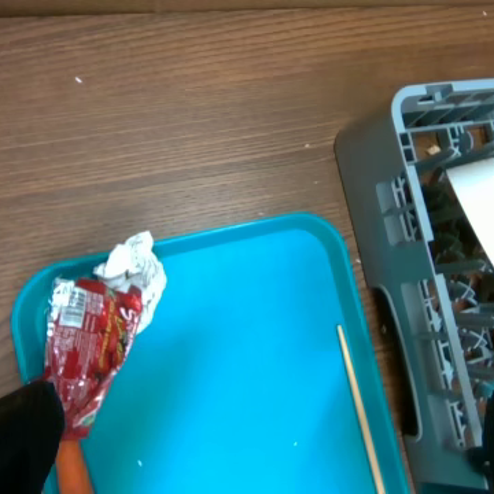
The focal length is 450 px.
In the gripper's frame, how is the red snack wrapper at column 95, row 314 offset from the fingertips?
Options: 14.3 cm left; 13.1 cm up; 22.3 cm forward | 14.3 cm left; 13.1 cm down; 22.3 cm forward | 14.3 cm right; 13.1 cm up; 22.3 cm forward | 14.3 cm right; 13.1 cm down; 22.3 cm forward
14.3 cm left; 13.1 cm down; 22.3 cm forward
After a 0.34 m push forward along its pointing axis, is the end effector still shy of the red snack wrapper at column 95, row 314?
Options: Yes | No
No
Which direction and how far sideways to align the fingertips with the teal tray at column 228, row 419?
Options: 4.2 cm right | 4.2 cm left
4.2 cm left
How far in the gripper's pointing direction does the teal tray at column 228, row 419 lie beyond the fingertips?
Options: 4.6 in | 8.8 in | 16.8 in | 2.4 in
8.8 in
